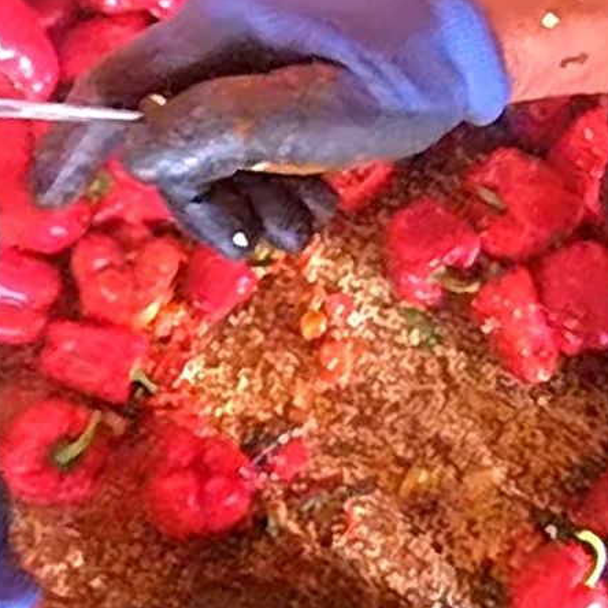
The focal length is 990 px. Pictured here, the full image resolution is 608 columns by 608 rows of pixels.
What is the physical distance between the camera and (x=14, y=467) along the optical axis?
2.563 feet

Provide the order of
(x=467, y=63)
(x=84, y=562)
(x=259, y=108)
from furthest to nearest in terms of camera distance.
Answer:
1. (x=84, y=562)
2. (x=467, y=63)
3. (x=259, y=108)

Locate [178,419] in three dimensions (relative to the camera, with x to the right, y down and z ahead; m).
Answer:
(-0.107, 0.099, 0.842)

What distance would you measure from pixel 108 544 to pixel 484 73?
1.983 feet

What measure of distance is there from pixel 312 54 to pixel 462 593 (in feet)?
1.999

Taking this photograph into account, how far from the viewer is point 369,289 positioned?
0.887 metres

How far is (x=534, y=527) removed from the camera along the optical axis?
826 millimetres

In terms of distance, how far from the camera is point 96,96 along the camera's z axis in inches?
12.67

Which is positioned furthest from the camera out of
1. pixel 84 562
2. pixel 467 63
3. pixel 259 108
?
pixel 84 562

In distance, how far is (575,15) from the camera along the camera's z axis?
1.108 feet

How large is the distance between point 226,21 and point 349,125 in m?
0.049

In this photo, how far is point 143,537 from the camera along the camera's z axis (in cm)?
82.5

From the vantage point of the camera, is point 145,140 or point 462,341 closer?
point 145,140

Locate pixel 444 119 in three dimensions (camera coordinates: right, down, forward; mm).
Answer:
(47, -61, 338)

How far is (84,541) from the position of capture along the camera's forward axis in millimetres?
821

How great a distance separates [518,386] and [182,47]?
61.1 centimetres

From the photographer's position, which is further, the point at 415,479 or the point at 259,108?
the point at 415,479

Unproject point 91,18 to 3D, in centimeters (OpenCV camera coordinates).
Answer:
(-18.4, -24.6, 87.1)

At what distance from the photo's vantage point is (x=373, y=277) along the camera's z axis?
889mm

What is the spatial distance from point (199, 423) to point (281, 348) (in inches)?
3.82

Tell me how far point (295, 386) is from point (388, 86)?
21.85 inches

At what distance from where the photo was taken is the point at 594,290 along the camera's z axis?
0.831 m

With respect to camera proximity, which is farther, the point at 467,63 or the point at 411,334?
the point at 411,334
